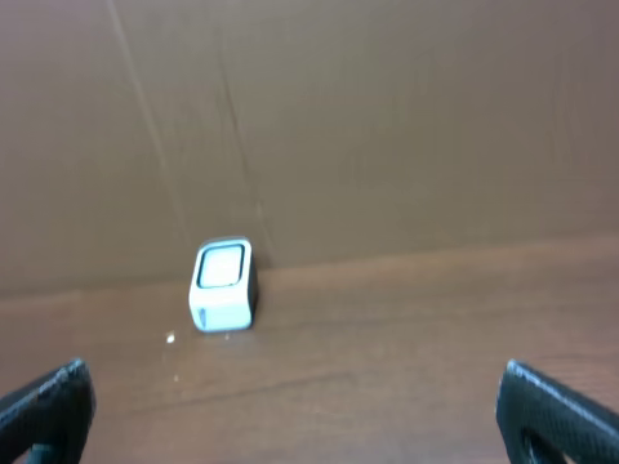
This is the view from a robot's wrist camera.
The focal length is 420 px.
(1) In this picture, how far from the camera is the point at (254,34)? Use meters. Answer in a sentence.
Solution: The point at (254,34) has a depth from the camera of 0.584 metres.
(2) Taking depth into account, what's the distance between the point at (94,306) and the point at (254,34)? Use meters. Answer in a sentence.
Solution: Measured in 3D, the distance from the point at (94,306) to the point at (254,34) is 0.548 metres.
(3) How distant is the point at (303,50) from the point at (540,148)? Use meters. Answer in a sentence.
Solution: The estimated distance from the point at (303,50) to the point at (540,148) is 0.376 metres.
(4) Order the point at (129,297) and the point at (301,371) by distance to the camera: which is closest? Answer in a sentence.
Solution: Comparing how far the point at (129,297) and the point at (301,371) are from the camera, the nearer is the point at (301,371).
(5) Can you tell me whether the point at (540,148) or the point at (53,275) is closer to the camera? Answer in a sentence.
Solution: Of the point at (540,148) and the point at (53,275), nearest the camera position is the point at (540,148).
(6) What is the depth value of the point at (303,50)? Use meters. Answer in a sentence.
Solution: The point at (303,50) lies at roughly 0.590 metres from the camera.
(7) From where this photo was taken, how far away is the point at (94,306)? Use meters. Answer in a sentence.
Solution: The scene depth at the point at (94,306) is 0.748 metres.
